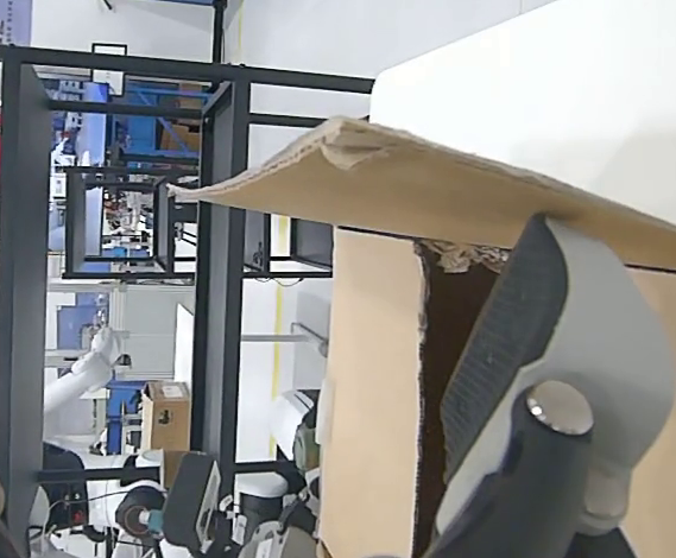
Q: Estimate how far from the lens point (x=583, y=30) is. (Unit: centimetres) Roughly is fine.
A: 41 centimetres
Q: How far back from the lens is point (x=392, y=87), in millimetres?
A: 736 millimetres
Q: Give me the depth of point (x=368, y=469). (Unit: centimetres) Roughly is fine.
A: 38 centimetres
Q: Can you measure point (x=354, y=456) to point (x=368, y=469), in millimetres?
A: 20 millimetres
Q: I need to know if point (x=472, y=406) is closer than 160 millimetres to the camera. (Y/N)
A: Y
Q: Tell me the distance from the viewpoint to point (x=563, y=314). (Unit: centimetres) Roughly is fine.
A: 9 centimetres
